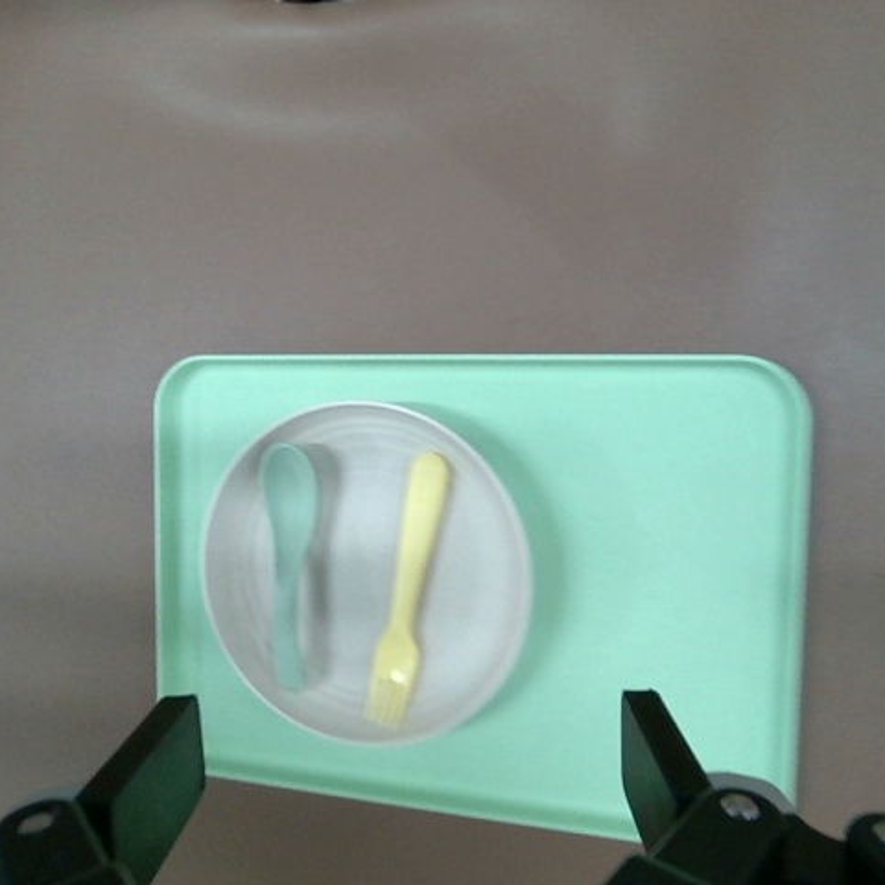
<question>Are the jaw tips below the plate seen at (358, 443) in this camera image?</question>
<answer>Yes.</answer>
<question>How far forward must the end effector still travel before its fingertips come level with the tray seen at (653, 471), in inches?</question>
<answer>8.8 in.</answer>
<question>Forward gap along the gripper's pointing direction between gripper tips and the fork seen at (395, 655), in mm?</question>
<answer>242 mm.</answer>
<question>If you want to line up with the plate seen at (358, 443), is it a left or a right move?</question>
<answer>Left.</answer>
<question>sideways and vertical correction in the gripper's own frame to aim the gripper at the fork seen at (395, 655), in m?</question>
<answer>0.024 m left, then 0.091 m down.</answer>
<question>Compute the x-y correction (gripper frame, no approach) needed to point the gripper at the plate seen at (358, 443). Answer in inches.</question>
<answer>1.8 in left, then 1.2 in up.</answer>
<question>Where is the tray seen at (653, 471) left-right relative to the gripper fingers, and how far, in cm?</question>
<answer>11.7 cm right.</answer>
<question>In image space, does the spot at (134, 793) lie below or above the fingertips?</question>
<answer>Below.</answer>
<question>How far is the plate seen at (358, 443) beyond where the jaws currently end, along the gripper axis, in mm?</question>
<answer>261 mm.</answer>
